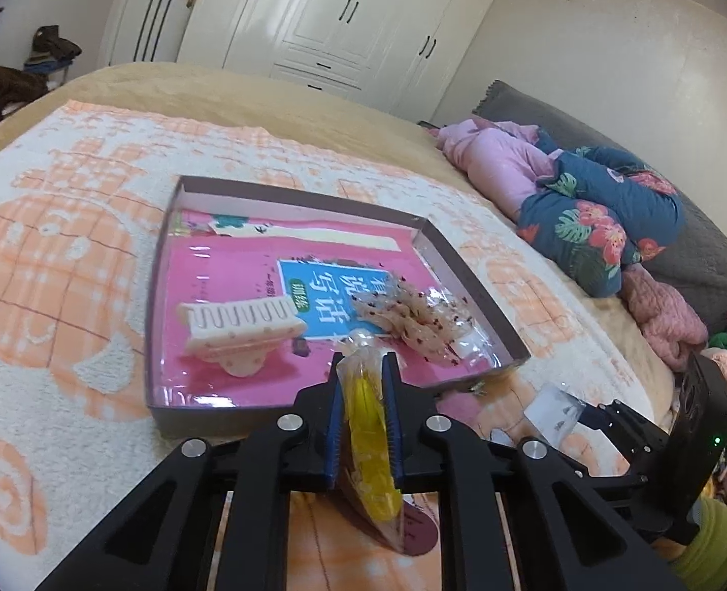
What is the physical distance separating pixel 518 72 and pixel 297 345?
2684mm

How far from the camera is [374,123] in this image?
3.697 feet

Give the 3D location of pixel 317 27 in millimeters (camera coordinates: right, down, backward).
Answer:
(-362, -2111, -1775)

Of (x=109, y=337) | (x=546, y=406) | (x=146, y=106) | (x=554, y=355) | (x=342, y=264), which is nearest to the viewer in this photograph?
(x=109, y=337)

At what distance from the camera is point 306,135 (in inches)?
24.07

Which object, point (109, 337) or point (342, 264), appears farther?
point (342, 264)

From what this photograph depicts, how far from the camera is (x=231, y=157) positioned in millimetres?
385

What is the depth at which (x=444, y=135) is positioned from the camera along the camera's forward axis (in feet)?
4.369

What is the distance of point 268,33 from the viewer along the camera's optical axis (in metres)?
1.696

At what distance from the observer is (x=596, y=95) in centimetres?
127.9

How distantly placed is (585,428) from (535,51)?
8.750 feet

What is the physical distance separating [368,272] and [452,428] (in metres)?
0.251

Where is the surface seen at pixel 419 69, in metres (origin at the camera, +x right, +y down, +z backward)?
(0.510, -2.036, -2.260)

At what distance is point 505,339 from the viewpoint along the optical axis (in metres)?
0.291

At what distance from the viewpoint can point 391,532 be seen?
12.9 centimetres

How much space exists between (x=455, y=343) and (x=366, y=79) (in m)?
2.721

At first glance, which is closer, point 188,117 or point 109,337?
point 109,337

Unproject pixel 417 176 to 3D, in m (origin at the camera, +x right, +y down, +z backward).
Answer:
(0.128, -0.280, -0.695)

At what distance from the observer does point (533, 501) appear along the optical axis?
0.046 meters

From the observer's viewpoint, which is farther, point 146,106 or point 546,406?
point 146,106

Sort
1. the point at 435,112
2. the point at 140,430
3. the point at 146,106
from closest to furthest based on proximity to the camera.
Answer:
the point at 140,430
the point at 146,106
the point at 435,112

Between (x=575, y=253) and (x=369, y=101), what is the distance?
2.425 meters

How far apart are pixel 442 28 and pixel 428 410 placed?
315.3cm
